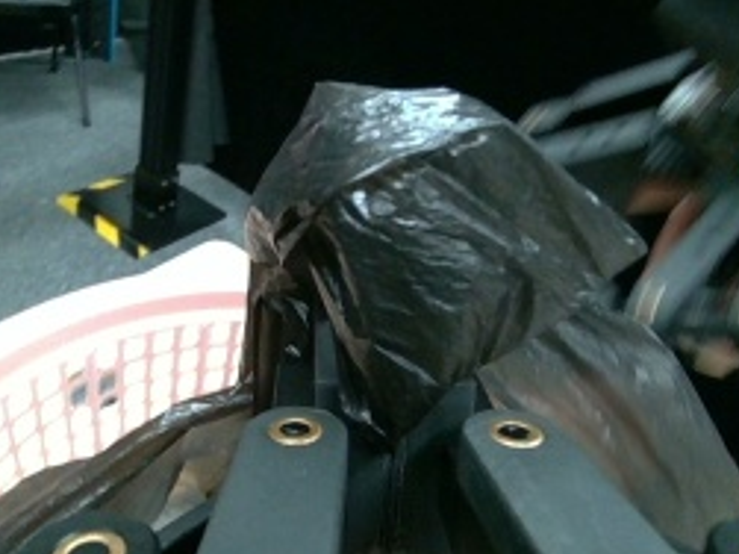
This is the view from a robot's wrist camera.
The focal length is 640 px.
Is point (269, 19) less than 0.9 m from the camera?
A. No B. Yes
A. No
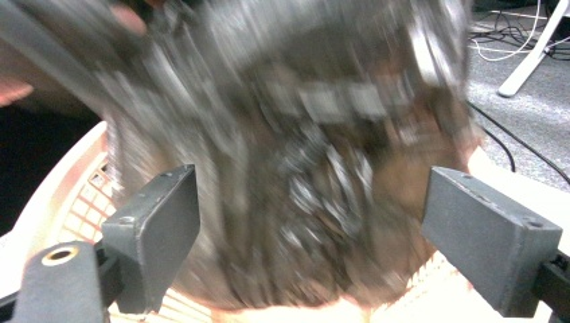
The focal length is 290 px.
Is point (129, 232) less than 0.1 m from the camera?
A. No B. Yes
B. Yes
